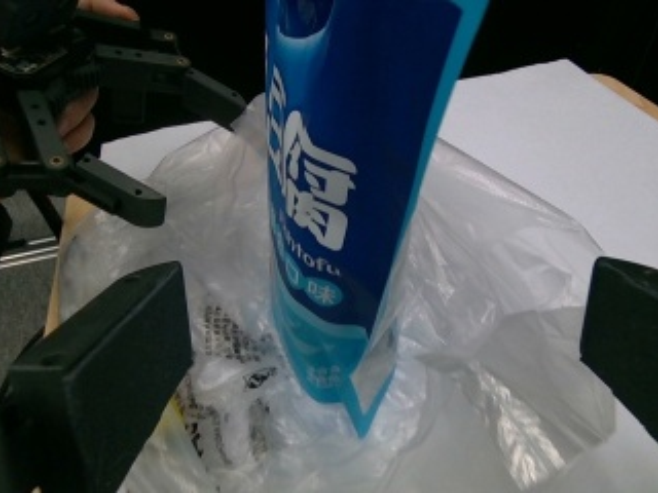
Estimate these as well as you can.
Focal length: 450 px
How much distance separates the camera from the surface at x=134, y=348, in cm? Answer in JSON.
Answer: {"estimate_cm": 7}
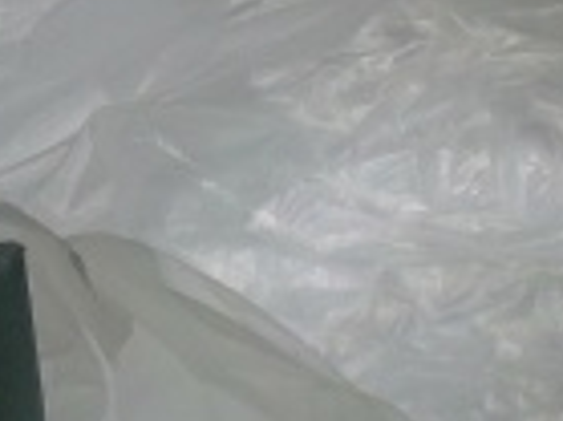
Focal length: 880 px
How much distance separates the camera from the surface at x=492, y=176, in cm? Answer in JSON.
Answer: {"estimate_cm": 25}
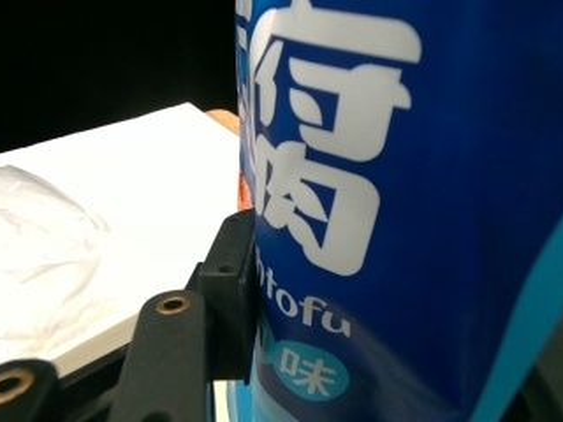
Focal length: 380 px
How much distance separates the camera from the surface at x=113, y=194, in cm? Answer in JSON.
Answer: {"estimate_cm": 43}
